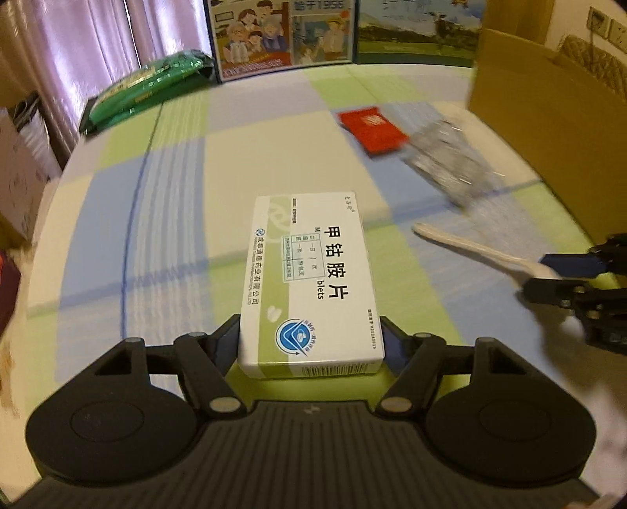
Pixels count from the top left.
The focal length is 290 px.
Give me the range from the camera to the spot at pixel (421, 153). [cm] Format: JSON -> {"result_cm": 24.2}
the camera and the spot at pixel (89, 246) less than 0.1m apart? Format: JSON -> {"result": false}
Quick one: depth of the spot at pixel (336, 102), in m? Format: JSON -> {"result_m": 0.329}
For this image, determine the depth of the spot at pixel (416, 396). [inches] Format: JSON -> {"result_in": 2.5}
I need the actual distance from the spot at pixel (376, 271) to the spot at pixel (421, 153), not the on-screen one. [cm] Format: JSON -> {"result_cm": 12.5}
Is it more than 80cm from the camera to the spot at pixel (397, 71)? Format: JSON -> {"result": false}
